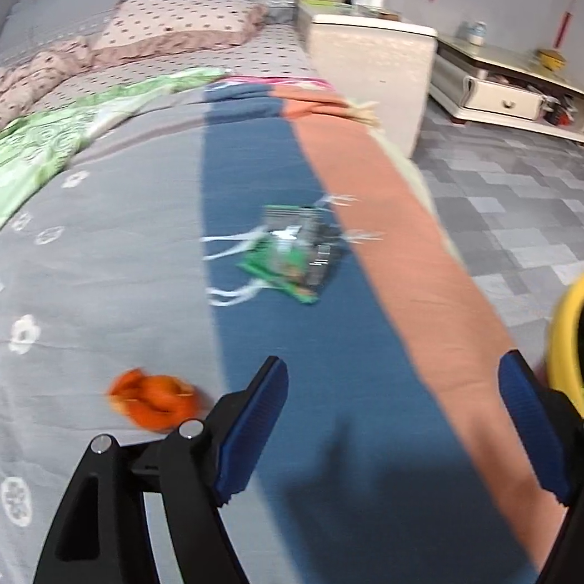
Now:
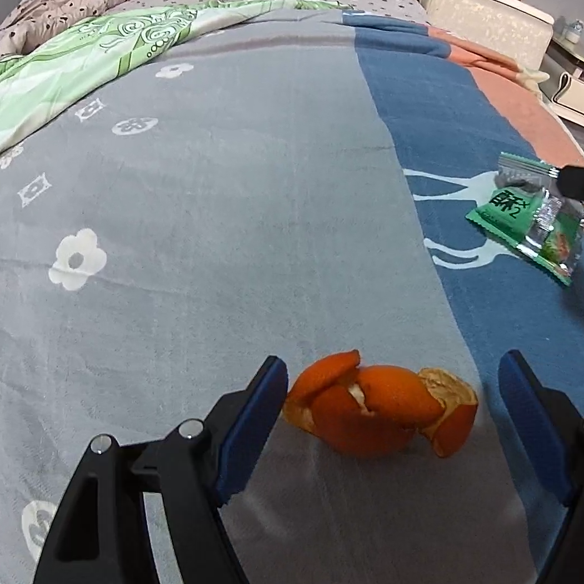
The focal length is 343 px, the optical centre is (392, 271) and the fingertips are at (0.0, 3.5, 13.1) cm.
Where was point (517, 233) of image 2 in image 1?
[267, 270]
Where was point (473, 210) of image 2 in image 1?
[246, 258]
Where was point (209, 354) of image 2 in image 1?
[90, 381]
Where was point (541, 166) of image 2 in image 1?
[295, 208]
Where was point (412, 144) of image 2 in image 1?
[216, 214]
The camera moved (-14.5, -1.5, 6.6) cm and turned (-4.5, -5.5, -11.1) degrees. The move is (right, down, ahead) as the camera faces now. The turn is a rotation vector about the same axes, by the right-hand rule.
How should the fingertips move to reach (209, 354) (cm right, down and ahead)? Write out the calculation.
In image 1: (90, 381)
Lens distortion: too large to triangulate
Depth by eye ≈ 14.0 cm
Right of the camera ≈ -8.5 cm
Down from the camera ≈ 3.9 cm
Offset = (right, down, depth) - fingertips = (-8.5, 3.9, 14.0) - (0.0, 3.5, 13.1) = (-8.5, 0.4, 0.9) cm
Is that point where the fingertips would close? no
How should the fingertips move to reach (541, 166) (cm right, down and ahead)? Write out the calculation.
In image 1: (295, 208)
Lens distortion: too large to triangulate
Depth by eye ≈ 20.4 cm
Right of the camera ≈ 9.9 cm
Down from the camera ≈ -6.9 cm
Offset = (right, down, depth) - fingertips = (9.9, -6.9, 20.4) - (0.0, 3.5, 13.1) = (9.9, -10.4, 7.3) cm
Is that point where the fingertips would close? no
